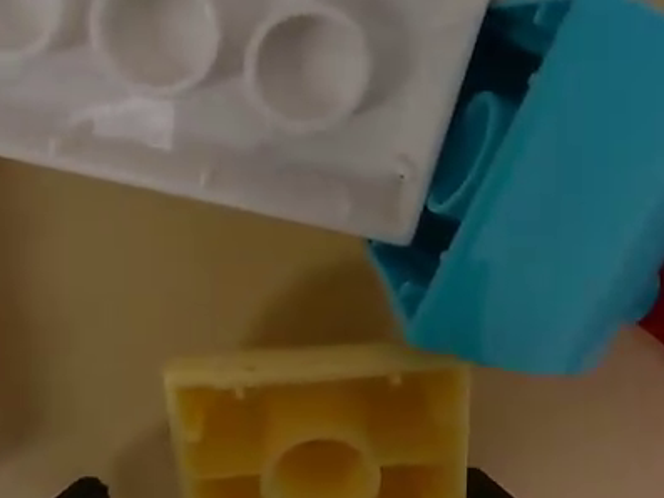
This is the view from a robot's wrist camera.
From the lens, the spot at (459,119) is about 7.2 cm away.
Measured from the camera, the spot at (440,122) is 7.1 cm away.
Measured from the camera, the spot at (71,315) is 8.9 cm away.
